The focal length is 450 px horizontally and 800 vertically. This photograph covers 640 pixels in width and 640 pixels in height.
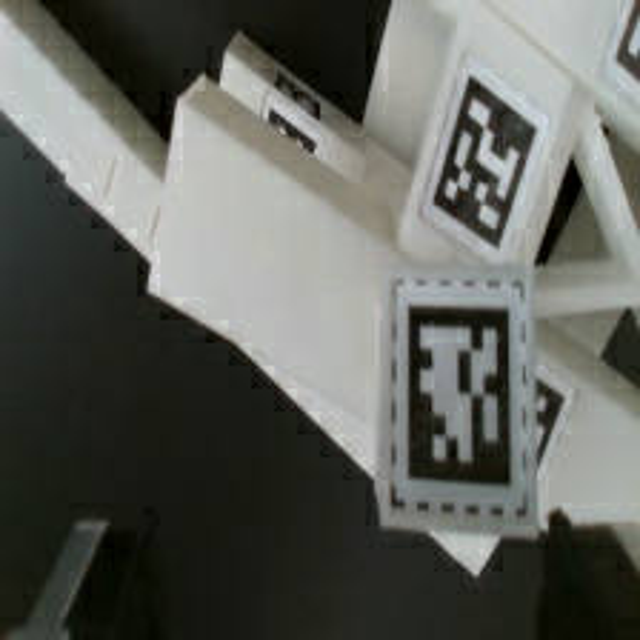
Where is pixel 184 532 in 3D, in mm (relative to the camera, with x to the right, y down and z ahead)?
(-79, 69, 254)

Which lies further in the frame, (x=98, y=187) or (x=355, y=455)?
(x=355, y=455)

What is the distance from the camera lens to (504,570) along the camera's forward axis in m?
0.268

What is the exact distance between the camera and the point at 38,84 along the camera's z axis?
17.4cm

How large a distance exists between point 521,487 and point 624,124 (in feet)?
0.238

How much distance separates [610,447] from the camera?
0.453 ft

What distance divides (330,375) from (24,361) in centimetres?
18.6

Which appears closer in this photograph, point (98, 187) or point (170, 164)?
point (170, 164)

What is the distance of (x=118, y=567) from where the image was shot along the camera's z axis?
75 mm

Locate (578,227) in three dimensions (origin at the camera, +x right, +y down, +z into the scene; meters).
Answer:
(0.121, -0.023, 0.215)

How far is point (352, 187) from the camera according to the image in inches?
5.35

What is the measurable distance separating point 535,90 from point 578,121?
0.019 m

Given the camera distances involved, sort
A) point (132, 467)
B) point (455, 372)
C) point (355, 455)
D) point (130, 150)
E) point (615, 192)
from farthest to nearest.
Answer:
point (132, 467) → point (355, 455) → point (130, 150) → point (615, 192) → point (455, 372)

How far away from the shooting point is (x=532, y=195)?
11.7cm

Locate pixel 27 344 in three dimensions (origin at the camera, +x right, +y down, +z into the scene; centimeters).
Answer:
(-14.9, 0.8, 22.8)

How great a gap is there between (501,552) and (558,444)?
144 mm

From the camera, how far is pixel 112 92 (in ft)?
0.642

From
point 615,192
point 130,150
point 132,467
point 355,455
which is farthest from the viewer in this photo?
point 132,467

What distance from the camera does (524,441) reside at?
89 millimetres

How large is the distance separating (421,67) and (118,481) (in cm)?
19.7

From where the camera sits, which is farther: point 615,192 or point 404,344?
point 615,192

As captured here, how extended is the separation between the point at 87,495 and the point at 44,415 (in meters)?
0.033

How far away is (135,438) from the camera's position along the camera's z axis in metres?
0.241
